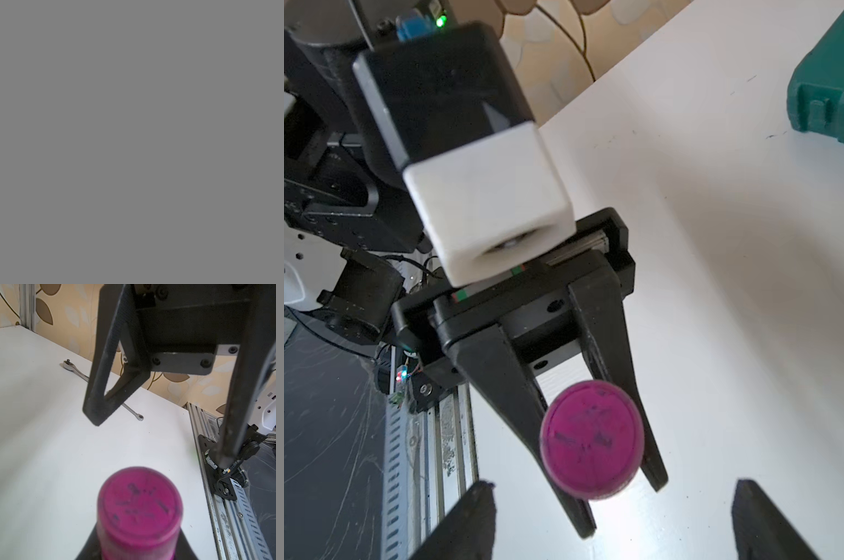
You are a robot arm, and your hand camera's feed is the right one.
Measured along the approach axis, the fingertips are short of the lid located at (591, 438) by 0.028 metres.
In the left-right direction, the lid located at (591, 438) is displaced from the claw by 0.006 metres to the left.
